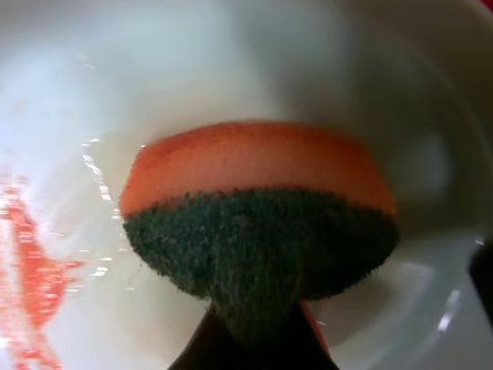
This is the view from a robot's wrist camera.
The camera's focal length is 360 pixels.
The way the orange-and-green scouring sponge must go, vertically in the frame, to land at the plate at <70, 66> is up.
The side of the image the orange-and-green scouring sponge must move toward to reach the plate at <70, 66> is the left.
